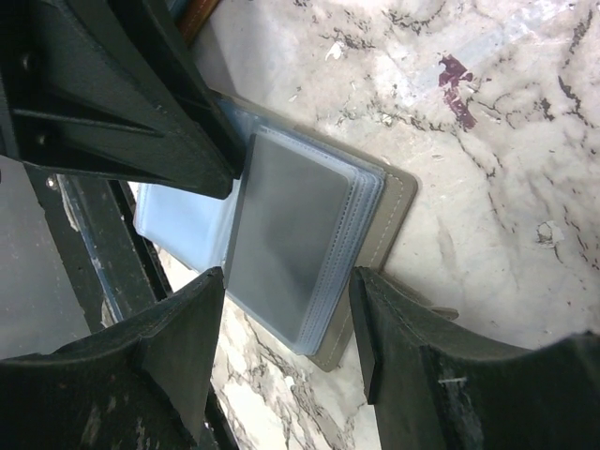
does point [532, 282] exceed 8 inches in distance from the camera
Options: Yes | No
No
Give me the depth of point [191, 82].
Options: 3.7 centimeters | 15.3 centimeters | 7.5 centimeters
15.3 centimeters
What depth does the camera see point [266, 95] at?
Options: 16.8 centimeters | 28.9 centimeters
16.8 centimeters
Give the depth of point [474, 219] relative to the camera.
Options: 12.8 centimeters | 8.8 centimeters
12.8 centimeters
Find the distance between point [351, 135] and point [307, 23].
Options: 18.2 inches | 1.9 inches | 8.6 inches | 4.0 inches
1.9 inches
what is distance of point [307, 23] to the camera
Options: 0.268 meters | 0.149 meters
0.149 meters
